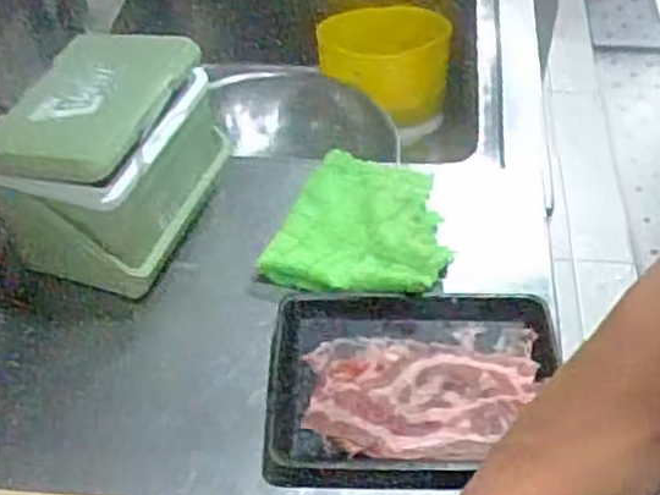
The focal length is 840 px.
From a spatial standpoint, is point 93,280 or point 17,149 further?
point 93,280

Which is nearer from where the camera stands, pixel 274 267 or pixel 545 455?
pixel 545 455

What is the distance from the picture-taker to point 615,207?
1.866 metres

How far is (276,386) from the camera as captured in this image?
0.651m

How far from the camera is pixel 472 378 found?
0.651 meters

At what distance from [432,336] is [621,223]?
1.298 meters

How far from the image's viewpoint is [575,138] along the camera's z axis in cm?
201.5

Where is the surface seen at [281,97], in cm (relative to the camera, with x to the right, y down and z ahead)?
(-7.5, -23.4, 131.1)

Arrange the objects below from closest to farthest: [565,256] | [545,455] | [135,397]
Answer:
1. [545,455]
2. [135,397]
3. [565,256]

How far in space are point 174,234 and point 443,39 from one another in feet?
2.280

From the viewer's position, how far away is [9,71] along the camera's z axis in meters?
1.046

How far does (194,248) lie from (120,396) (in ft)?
0.476

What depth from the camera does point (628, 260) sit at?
176.6 cm

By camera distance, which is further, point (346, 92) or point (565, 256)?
point (565, 256)

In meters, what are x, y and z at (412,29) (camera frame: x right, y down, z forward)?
(0.124, -0.328, 1.271)

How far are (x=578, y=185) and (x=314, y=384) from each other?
4.593ft

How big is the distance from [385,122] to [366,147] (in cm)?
4.9

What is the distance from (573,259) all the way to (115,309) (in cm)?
124.3

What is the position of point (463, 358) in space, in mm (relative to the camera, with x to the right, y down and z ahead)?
(107, 89, 664)

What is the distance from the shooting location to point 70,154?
62.9cm

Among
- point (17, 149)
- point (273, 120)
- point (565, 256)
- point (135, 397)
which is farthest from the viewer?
point (565, 256)

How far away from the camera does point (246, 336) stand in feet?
2.366

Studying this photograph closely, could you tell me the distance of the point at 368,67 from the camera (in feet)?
4.239
